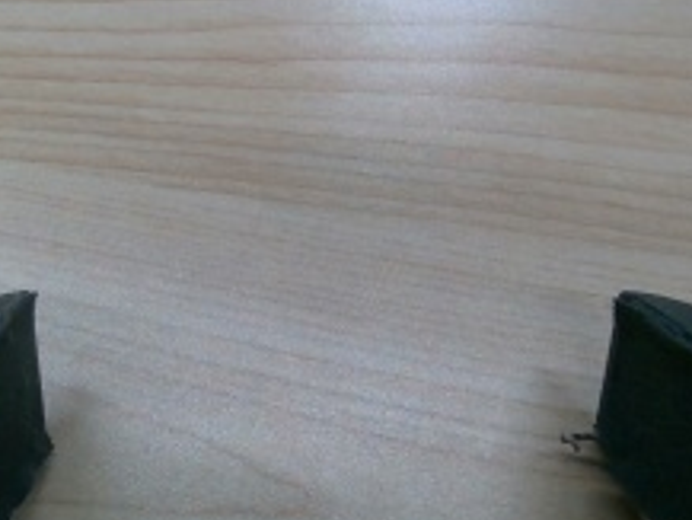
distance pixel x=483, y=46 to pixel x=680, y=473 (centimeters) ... 9.4
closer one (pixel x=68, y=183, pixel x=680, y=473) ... pixel x=680, y=473
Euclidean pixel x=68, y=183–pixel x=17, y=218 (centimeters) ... 1.1
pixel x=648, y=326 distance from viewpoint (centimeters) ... 8.4
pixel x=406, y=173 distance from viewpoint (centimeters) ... 12.8
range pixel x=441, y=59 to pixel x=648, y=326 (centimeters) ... 7.7
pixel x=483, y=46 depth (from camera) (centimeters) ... 14.6
